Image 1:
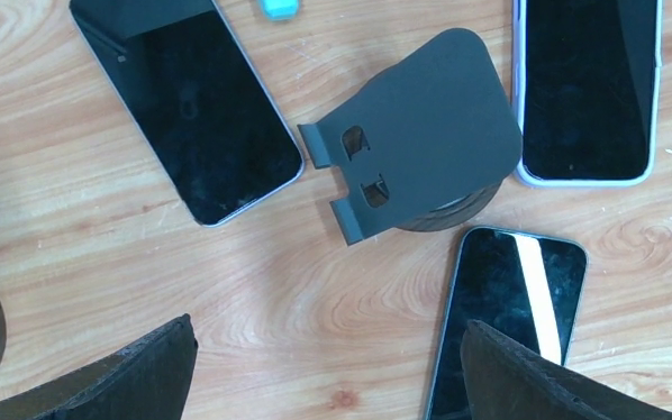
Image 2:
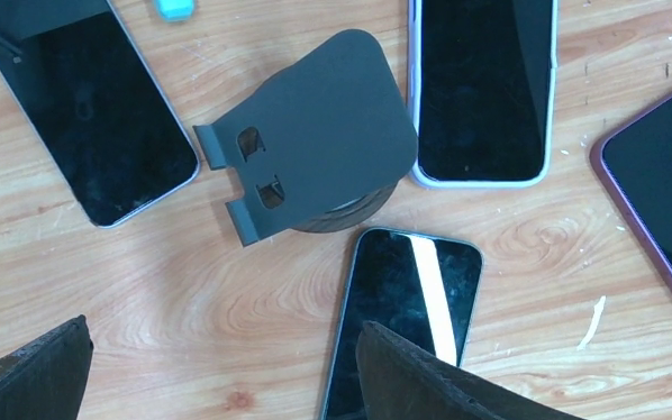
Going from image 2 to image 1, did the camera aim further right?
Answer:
no
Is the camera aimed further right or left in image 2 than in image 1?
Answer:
right
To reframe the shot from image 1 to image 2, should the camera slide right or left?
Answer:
right
